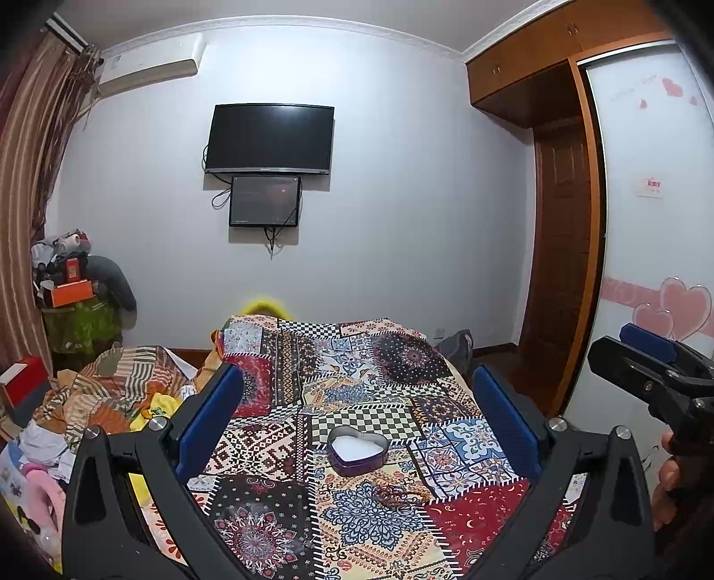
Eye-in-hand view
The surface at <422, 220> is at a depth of 173.0cm.
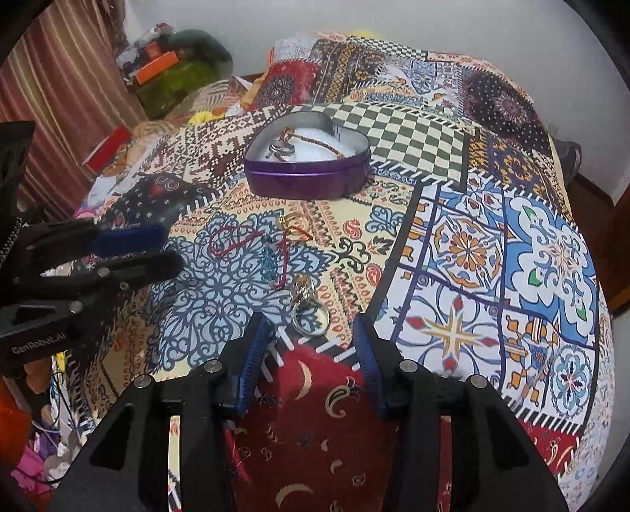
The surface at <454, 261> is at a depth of 14.3cm.
